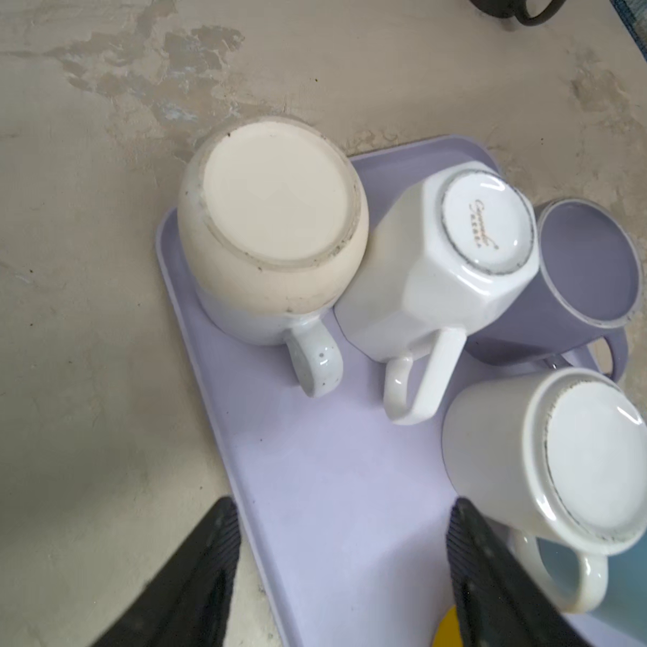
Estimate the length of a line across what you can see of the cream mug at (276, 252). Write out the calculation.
Physical size ≈ 7.7 cm
Edge pixels: (178, 233), (358, 268)
Apparent size = sqrt((358 - 178)^2 + (268 - 233)^2) = 183 px
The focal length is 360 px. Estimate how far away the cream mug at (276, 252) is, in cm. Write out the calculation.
Distance = focal length * physical size / apparent size = 360 * 7.7 / 183 = 15.1 cm
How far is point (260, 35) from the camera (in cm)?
29.3
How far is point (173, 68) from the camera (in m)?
0.265
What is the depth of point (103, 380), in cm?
20.2
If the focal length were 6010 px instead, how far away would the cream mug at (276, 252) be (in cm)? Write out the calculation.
Distance = focal length * physical size / apparent size = 6010 * 7.7 / 183 = 252.9 cm
